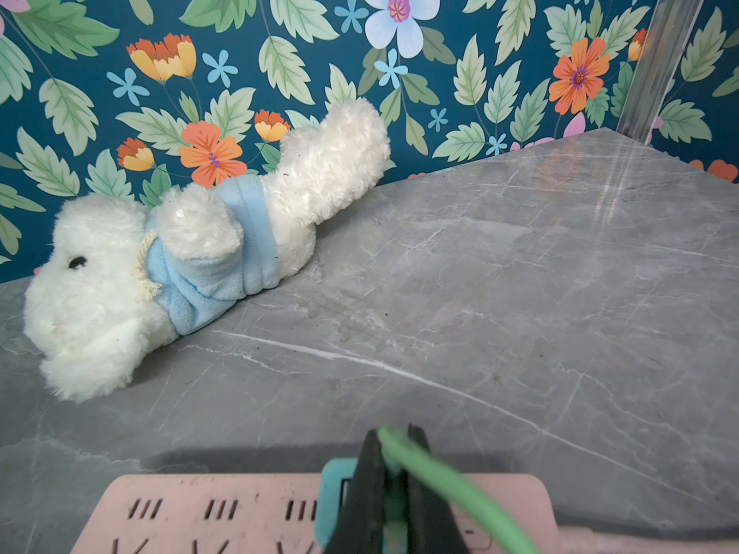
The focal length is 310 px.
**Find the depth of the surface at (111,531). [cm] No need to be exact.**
16 cm

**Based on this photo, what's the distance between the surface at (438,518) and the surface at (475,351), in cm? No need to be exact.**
17 cm

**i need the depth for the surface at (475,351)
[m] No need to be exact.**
0.22 m

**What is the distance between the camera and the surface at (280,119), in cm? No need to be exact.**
37 cm

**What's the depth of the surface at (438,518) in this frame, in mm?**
63 mm

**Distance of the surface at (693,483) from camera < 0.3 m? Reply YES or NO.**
YES

